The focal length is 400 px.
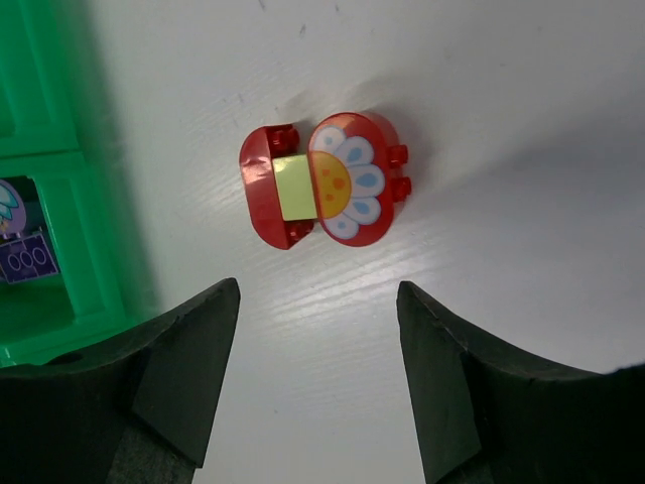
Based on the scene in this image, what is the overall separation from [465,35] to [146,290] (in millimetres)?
270

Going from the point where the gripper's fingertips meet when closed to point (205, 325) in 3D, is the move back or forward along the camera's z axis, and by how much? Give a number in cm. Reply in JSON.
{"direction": "back", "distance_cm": 3.6}

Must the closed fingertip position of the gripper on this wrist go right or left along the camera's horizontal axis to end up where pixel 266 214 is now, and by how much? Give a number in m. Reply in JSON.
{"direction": "left", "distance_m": 0.028}

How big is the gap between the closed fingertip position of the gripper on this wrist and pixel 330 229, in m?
0.055

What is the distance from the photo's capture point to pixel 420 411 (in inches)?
4.37

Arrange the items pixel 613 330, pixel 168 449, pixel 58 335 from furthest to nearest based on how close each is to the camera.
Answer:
1. pixel 58 335
2. pixel 613 330
3. pixel 168 449

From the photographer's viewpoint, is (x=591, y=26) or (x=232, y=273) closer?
(x=591, y=26)

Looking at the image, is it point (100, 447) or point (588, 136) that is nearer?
point (100, 447)

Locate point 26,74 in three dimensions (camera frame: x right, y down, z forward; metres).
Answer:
(-0.173, -0.094, 0.222)

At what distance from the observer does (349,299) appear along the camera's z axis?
0.803ft

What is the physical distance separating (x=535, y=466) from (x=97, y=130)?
0.995 feet

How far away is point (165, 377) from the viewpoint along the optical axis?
0.088 metres

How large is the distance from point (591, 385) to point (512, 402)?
0.015 meters

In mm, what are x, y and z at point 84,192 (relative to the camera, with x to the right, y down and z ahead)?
(-157, -30, 249)

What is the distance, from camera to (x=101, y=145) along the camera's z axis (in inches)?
10.65

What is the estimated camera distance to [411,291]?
0.420ft

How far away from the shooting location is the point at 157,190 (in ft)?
0.876

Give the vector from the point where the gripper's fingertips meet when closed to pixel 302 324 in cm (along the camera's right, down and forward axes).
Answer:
(-1.3, 3.7, 11.3)

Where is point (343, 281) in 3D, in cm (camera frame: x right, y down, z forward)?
(0.8, 2.6, 24.2)

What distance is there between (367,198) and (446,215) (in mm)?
49

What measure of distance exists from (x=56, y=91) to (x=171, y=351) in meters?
0.220

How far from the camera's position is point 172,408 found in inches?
3.60

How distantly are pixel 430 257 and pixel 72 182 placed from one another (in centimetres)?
22.2

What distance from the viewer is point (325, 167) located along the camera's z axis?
189 mm

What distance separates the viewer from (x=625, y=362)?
0.201 metres

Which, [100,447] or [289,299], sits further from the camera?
[289,299]

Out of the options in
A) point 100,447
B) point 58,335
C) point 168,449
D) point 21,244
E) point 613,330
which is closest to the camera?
point 100,447
